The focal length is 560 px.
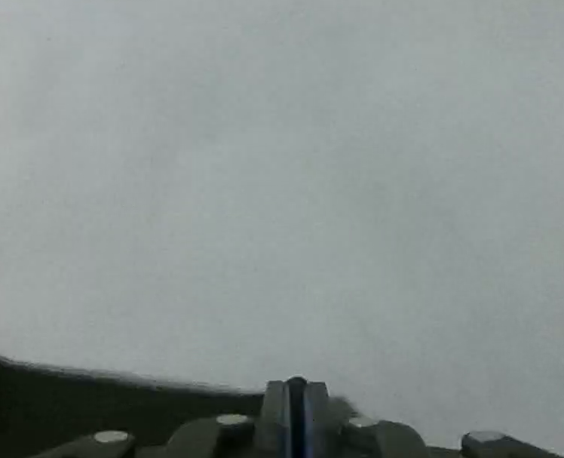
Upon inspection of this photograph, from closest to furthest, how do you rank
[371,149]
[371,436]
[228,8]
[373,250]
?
1. [371,436]
2. [373,250]
3. [371,149]
4. [228,8]

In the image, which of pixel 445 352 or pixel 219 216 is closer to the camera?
pixel 445 352

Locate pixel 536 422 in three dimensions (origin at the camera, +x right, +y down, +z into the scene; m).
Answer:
(0.072, 0.054, 0.140)

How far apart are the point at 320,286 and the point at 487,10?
0.17m

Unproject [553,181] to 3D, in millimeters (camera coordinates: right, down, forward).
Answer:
(98, -18, 186)

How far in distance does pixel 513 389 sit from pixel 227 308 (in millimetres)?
99

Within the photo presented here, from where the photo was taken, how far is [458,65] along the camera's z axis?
0.24 metres

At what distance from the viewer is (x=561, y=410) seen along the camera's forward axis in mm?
139

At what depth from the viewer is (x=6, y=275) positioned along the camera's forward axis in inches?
9.19

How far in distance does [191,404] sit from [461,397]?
0.276 feet

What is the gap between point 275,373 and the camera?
0.568 feet

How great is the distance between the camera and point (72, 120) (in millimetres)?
294

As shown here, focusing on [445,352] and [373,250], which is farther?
[373,250]

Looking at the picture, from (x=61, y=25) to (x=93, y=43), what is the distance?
65 mm

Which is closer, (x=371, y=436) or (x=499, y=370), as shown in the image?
(x=371, y=436)

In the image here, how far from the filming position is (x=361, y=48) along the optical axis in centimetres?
26.2

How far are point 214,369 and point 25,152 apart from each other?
7.37 inches

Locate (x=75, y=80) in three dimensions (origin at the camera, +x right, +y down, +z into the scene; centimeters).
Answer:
(-12.8, -9.3, 32.2)

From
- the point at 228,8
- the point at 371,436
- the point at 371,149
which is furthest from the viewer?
the point at 228,8

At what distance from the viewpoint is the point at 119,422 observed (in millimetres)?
172

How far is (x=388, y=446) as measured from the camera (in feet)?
0.30

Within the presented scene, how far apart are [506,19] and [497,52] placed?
0.03m

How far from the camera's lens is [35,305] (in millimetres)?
217
